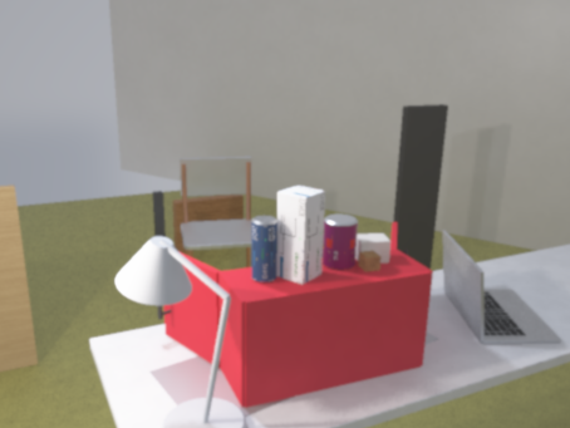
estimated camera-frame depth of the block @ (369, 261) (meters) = 1.27
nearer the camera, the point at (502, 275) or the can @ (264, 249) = can @ (264, 249)
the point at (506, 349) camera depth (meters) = 1.44
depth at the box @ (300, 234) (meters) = 1.18
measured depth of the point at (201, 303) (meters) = 1.32
